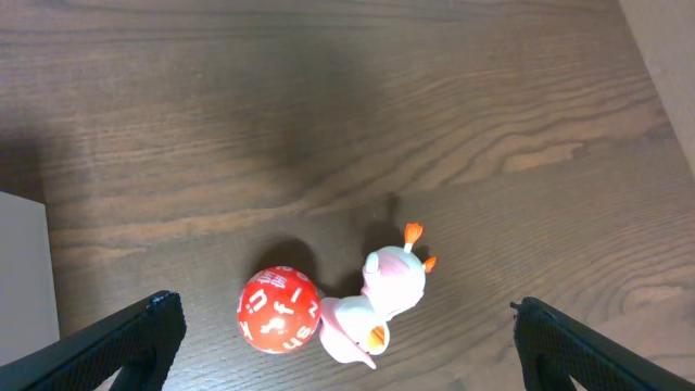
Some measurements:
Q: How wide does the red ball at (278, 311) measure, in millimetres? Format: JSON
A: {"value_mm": 59}
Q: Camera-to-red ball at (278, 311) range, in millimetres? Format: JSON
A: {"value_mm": 246}
